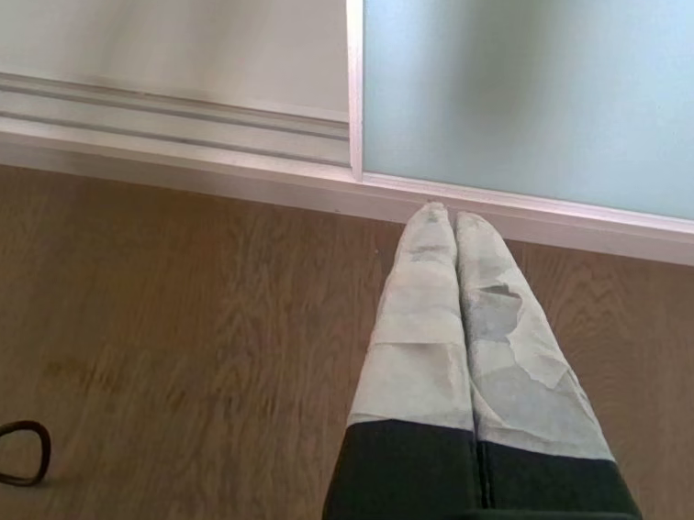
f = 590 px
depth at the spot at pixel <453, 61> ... 21.2in
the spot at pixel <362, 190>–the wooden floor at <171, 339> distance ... 11.9in
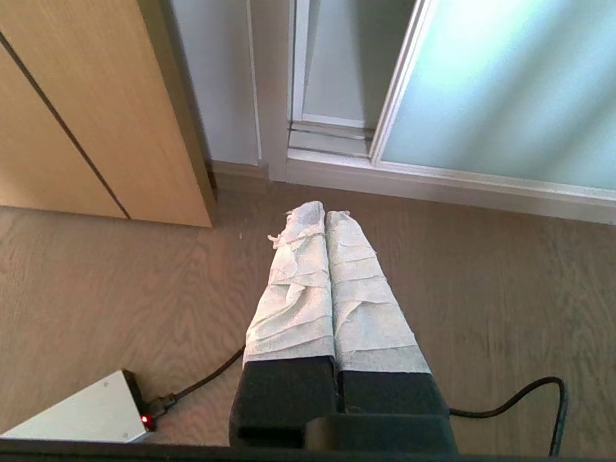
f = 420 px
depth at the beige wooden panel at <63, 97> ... 18.4in
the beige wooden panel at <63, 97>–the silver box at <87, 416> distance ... 17.6in
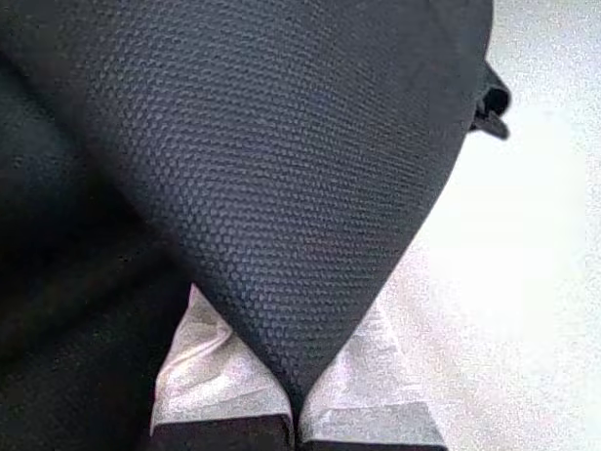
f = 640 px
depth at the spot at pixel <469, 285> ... 31.2in
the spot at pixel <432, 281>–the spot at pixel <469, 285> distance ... 2.4in
